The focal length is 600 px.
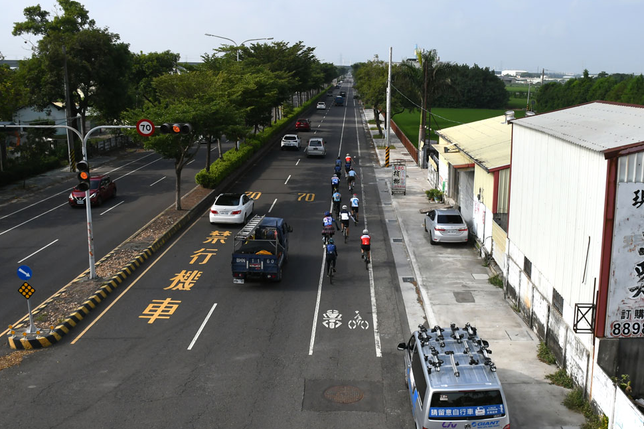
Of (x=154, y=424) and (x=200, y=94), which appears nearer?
(x=154, y=424)

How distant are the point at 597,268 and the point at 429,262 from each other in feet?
38.9

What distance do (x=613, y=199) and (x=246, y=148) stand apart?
1589 inches

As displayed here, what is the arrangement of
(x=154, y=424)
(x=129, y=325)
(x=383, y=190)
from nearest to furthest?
(x=154, y=424) < (x=129, y=325) < (x=383, y=190)

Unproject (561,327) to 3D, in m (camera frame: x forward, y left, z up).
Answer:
(14.65, -5.94, -2.81)

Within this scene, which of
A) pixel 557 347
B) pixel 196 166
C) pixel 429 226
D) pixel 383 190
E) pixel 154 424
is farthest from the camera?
pixel 196 166

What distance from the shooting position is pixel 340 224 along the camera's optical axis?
3022cm

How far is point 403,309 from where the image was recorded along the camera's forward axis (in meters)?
19.3

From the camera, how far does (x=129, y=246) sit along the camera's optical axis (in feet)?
85.3

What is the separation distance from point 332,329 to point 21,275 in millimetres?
8752

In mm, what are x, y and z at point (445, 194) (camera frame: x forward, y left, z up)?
(36793, -7656, 1212)

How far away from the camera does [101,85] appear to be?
54.9 metres

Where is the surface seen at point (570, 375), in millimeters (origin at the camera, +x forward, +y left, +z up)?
(13948, -5871, -3803)

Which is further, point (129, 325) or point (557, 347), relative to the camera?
point (129, 325)

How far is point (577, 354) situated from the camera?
13.6 meters

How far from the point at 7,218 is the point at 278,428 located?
1011 inches

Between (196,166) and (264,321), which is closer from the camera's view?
(264,321)

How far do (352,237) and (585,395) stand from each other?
1634 cm

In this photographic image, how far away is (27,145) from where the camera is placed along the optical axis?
4827 cm

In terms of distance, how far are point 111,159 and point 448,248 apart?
36537mm

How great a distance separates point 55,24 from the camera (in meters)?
57.9

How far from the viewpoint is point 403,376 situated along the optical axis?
1478cm

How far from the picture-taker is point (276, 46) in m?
72.1
